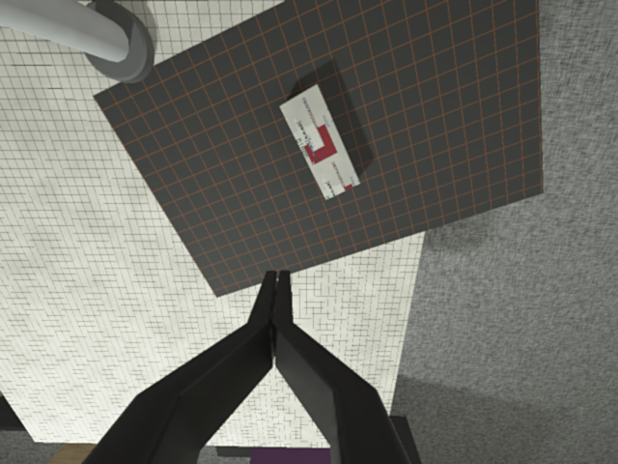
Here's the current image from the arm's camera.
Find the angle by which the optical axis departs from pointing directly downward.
22 degrees
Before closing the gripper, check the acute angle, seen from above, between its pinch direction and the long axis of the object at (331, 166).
64 degrees
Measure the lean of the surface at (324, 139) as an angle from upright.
90 degrees
